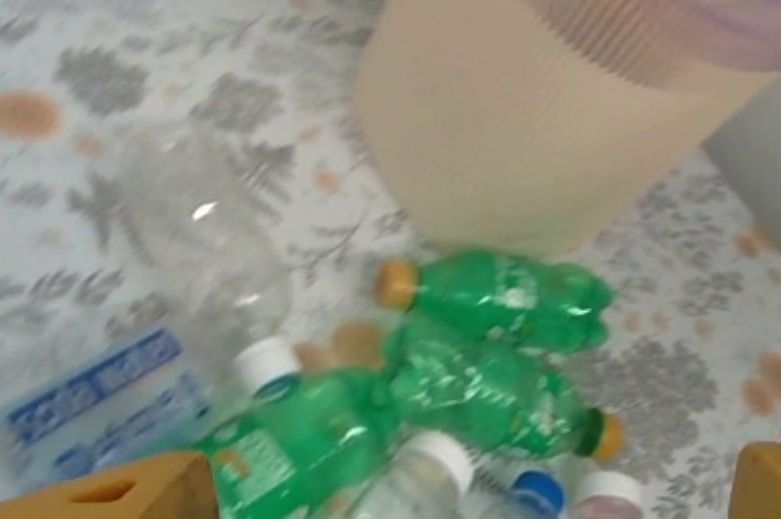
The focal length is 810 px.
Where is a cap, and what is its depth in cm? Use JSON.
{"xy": [436, 444], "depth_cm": 41.6}
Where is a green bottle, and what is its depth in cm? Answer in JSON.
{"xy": [499, 299], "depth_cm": 49.3}
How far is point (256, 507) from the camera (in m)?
0.347
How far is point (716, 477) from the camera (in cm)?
55.7
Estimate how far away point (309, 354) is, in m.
0.473
